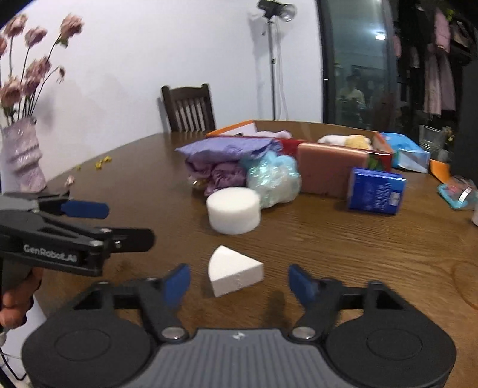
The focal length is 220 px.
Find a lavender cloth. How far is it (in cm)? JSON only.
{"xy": [214, 150], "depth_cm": 28.9}
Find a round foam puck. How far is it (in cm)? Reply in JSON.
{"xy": [233, 208], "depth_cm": 22.9}
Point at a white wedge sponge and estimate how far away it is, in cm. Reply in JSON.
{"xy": [233, 271], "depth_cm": 16.6}
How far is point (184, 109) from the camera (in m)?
1.048
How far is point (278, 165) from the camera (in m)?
0.270
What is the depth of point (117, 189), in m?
0.387
